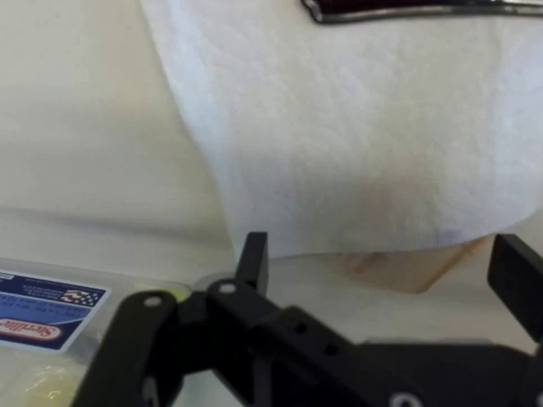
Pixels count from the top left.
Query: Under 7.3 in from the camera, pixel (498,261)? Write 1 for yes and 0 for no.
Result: 1
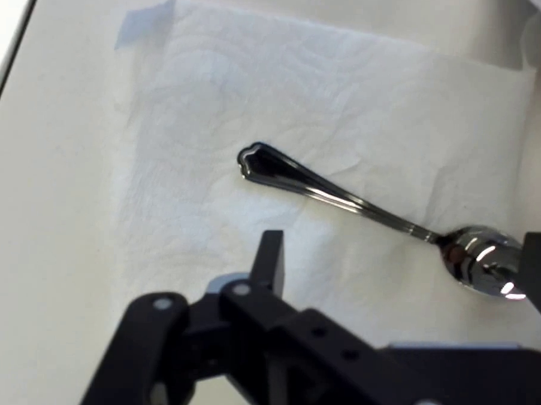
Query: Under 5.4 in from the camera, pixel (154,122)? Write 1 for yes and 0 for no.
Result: 0
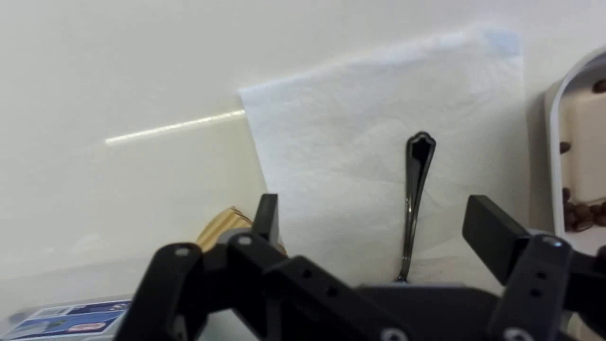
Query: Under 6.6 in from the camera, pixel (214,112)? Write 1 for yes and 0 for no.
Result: 0
